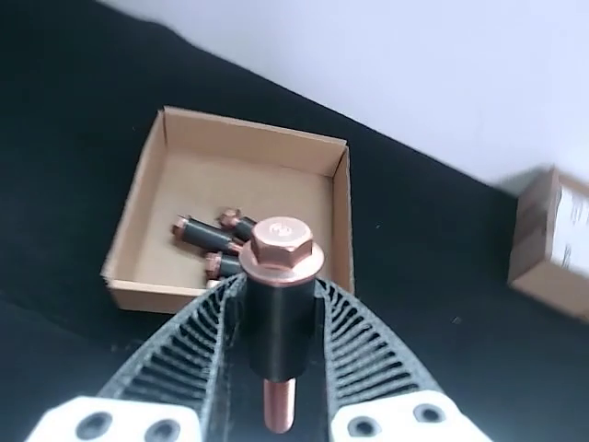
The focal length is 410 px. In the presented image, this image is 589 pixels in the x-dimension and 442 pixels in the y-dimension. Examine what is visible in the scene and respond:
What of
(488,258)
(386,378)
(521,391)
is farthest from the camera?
(488,258)

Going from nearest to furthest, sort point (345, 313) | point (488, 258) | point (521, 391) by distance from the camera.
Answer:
1. point (345, 313)
2. point (521, 391)
3. point (488, 258)

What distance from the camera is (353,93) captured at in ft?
1.37

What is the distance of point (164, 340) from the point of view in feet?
0.30

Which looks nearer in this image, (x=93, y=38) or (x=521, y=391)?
(x=521, y=391)

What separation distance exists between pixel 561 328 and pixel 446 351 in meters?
0.11

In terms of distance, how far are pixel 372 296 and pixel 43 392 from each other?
22.7 cm

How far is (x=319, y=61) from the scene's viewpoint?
0.41 metres

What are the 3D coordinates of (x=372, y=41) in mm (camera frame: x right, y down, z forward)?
(61, -162, 376)

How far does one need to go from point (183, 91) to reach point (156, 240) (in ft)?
0.56

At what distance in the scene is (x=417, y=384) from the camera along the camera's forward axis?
0.270ft

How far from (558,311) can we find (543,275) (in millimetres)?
47

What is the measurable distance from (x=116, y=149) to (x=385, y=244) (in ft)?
0.79

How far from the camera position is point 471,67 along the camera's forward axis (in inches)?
14.20

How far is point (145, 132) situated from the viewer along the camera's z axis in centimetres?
36.8

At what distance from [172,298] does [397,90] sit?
0.918 feet

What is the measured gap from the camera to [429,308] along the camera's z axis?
333 millimetres

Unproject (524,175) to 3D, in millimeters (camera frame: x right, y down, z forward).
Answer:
(217, -45, 411)

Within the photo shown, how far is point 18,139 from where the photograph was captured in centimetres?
33.7

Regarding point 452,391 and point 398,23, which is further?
point 398,23

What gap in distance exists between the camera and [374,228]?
36.5cm

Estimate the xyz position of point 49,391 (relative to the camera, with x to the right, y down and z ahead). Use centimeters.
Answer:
(-15.0, 10.0, 24.4)

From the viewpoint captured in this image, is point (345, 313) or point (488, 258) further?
point (488, 258)
